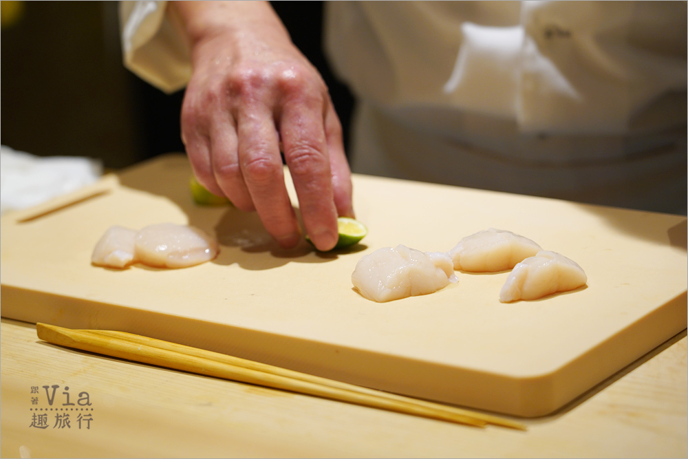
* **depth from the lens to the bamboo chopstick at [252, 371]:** 50.9 cm
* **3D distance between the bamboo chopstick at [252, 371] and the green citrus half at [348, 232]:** 13.8 cm
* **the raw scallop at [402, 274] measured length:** 5.9 cm
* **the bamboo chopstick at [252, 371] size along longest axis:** 27.0 cm
